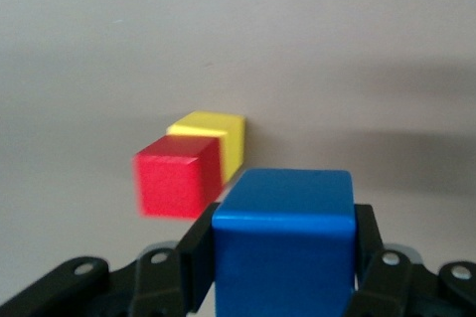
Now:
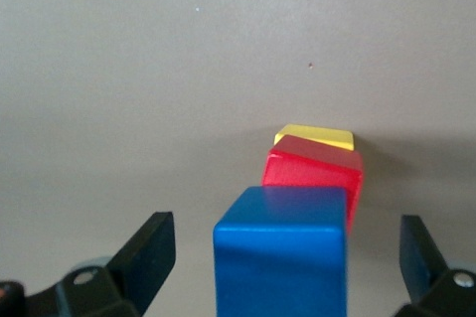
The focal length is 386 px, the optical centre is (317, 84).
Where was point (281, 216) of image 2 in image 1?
moved
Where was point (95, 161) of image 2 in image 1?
[52, 141]
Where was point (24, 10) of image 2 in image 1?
out of view
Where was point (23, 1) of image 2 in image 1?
out of view
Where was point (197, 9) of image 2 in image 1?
[112, 22]
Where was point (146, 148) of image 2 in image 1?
[88, 131]
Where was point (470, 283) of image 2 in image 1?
on the gripper
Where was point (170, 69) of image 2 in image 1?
[97, 70]
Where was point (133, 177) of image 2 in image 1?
[81, 152]
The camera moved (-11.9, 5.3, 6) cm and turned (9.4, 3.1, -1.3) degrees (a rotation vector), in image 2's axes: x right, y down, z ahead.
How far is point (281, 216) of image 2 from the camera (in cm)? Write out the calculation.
In image 1: it moved, so can't triangulate
Depth by eye: about 15.0 cm
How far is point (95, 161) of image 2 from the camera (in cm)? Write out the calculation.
In image 1: (52, 141)
Lens distortion: small
Without the rotation = (52, 141) rotated by (-9.4, -3.1, 1.3) degrees = (7, 205)
Disparity in x = 7 - 95 = -88 px
Pixels from centre = 7 - 317 = -310 px
Depth = (focal length * move right - pixels from centre * move ahead) / disparity = (386 * (-11.9) - (-310) * 6) / (-88) = (-4593.4 - (-1860)) / (-88) = -2733.4 / (-88) = 31.1 cm
